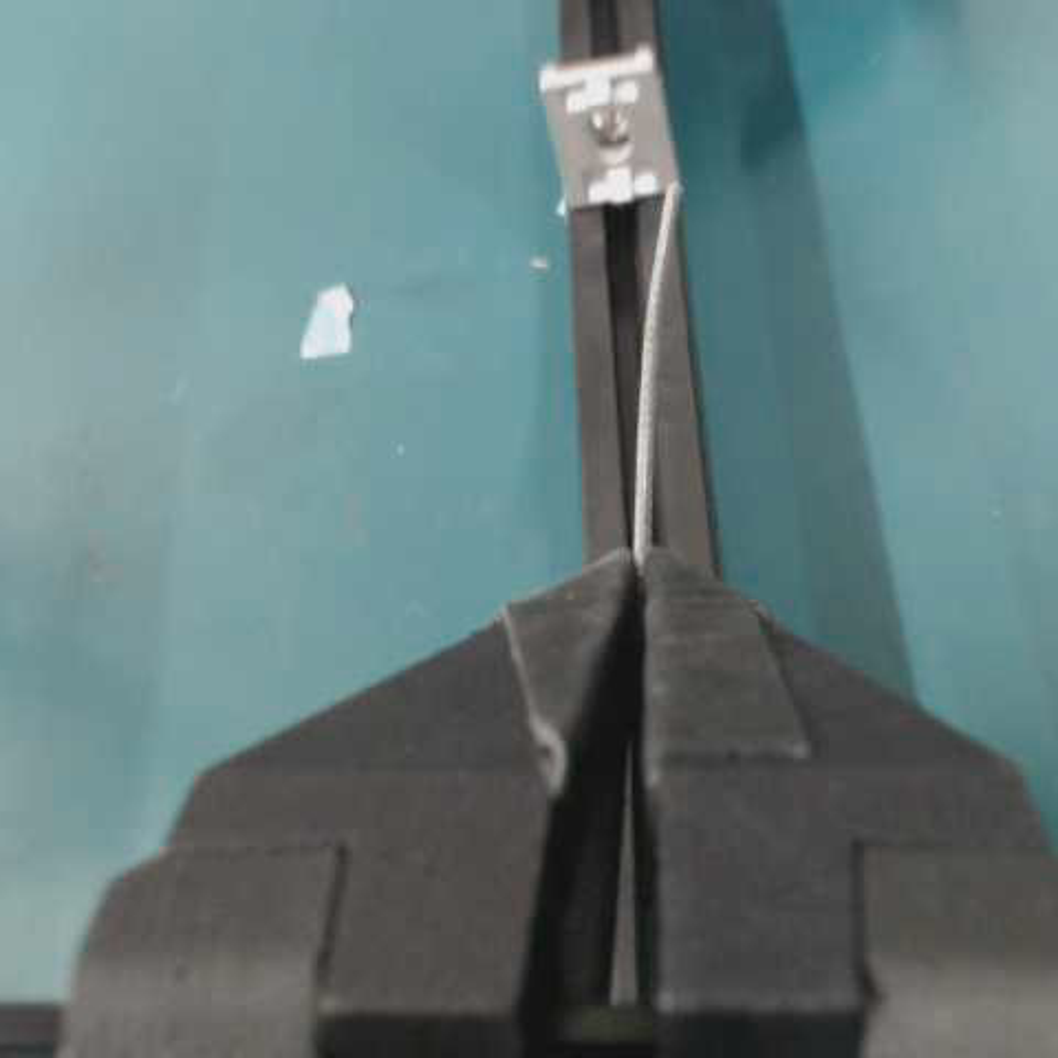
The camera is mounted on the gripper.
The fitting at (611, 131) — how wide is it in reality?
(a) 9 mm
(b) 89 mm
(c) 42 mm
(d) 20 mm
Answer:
d
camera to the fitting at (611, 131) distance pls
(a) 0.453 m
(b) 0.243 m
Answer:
b
